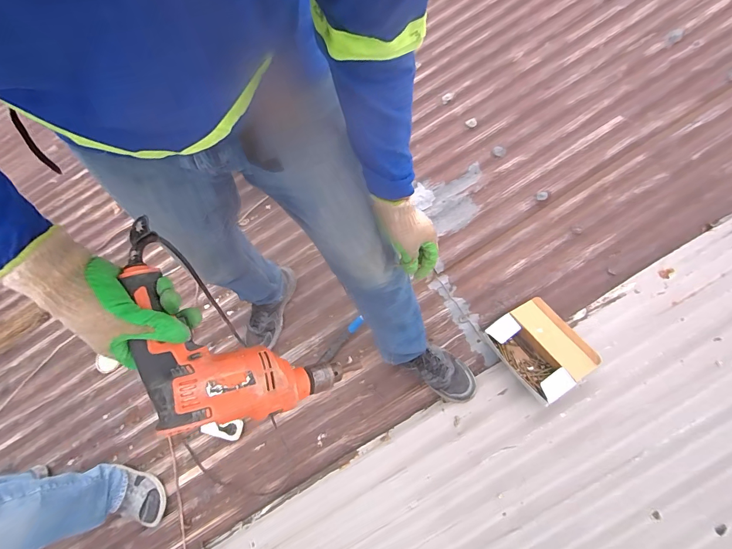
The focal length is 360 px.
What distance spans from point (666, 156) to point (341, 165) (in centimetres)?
111.2

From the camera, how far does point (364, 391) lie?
1.080 meters

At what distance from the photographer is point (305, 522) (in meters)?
1.002

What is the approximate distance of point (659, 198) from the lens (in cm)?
114.2

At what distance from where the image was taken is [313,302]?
1.257 metres

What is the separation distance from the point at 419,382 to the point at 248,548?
26.01 inches

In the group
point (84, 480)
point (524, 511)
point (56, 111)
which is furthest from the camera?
point (84, 480)

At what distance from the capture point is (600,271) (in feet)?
3.375

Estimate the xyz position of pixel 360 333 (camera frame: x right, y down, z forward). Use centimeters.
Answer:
(-1.7, 17.6, 108.6)

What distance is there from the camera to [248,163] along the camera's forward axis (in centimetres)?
49.3

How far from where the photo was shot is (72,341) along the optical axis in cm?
146.5

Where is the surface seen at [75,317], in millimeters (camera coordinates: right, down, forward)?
(-287, 42, 359)

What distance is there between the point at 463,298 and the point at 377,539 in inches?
26.89

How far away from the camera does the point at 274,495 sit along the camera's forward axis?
106.2 centimetres

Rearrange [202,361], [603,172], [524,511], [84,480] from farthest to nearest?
[603,172]
[84,480]
[524,511]
[202,361]

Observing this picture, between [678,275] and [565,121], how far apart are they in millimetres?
622

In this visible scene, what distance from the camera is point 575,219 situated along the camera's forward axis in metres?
1.128

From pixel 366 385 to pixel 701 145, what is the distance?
1304 millimetres

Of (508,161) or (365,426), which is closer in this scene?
(365,426)

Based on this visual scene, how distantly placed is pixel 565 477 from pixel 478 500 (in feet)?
0.712

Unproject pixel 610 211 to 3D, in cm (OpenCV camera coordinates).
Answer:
(76.6, -19.8, 114.1)

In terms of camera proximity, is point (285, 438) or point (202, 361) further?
point (285, 438)
